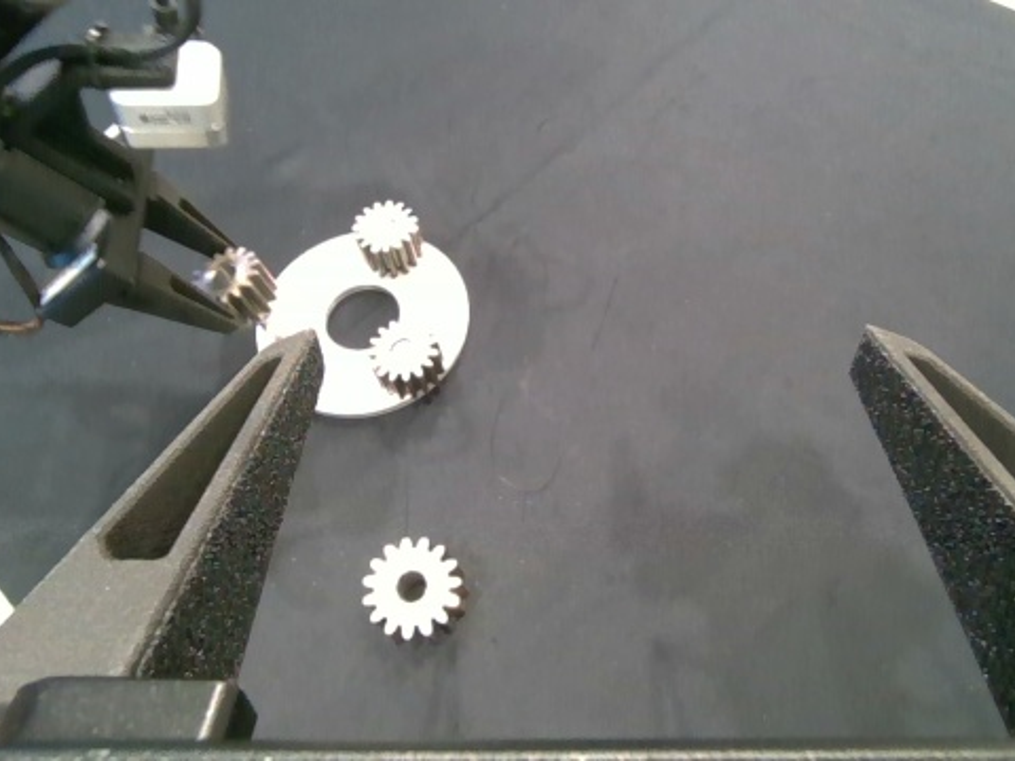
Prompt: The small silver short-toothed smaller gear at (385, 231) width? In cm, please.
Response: 4.1 cm

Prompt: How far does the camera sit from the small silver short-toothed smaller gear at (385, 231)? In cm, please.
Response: 44.7 cm

